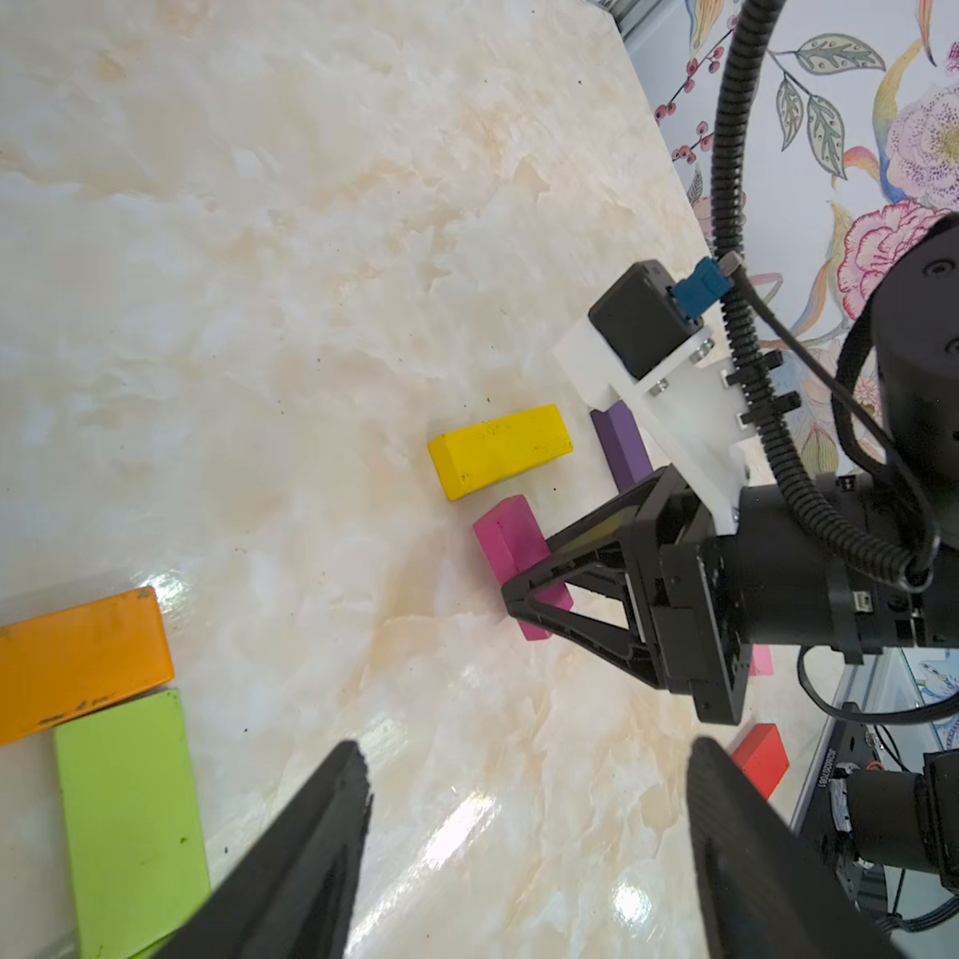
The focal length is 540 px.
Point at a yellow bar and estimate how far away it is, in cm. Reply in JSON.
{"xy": [492, 451], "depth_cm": 28.0}
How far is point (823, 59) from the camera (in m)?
0.570
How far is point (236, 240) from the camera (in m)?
0.234
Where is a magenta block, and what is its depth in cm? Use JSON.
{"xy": [508, 534], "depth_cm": 25.1}
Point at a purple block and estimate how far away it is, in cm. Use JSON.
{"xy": [614, 451], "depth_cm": 36.4}
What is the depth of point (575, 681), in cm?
29.5
